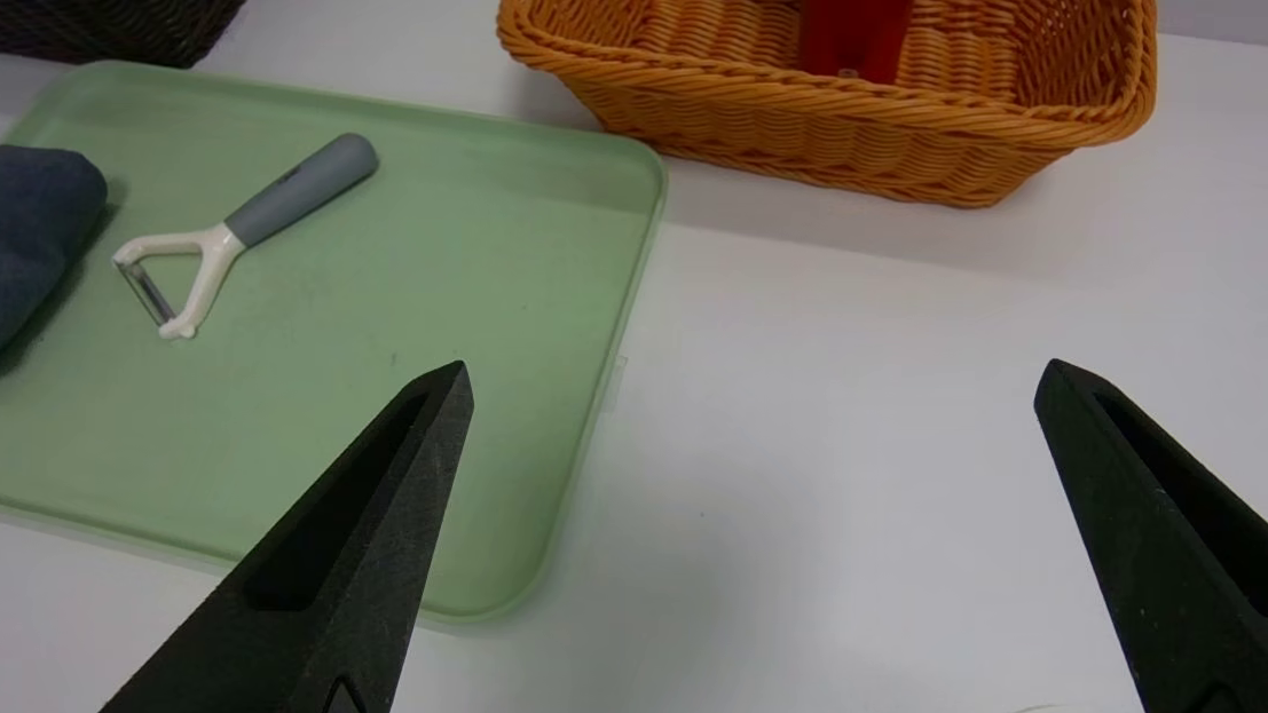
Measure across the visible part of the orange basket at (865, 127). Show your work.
Physical span ≈ 26.2 cm
Opposite edges: (582, 104), (1155, 104)
Span in the image = 1155 - 582 = 573 px
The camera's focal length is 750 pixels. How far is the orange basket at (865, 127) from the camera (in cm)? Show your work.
Depth = focal length · physical span / span in the image = 750 · 26.2 / 573 = 34.3 cm
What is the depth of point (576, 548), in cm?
31.9
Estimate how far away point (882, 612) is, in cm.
30.3
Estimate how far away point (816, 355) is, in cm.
35.9
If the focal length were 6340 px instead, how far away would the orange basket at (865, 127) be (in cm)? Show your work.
Depth = focal length · physical span / span in the image = 6340 · 26.2 / 573 = 289.9 cm
